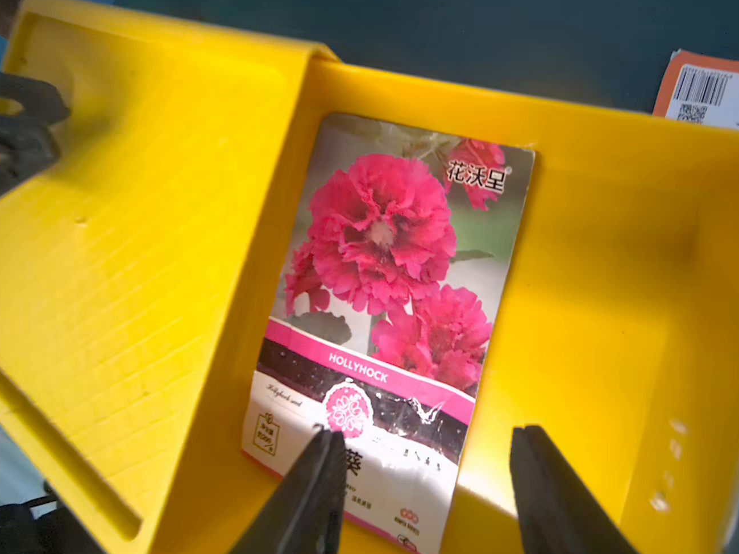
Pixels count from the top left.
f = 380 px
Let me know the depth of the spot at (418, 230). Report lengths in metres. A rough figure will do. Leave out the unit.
0.17

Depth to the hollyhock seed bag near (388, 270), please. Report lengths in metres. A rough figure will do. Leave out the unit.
0.17

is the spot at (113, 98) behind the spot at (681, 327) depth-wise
yes

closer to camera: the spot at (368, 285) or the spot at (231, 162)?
spot at (231, 162)

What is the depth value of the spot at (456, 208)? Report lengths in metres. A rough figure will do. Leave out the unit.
0.16

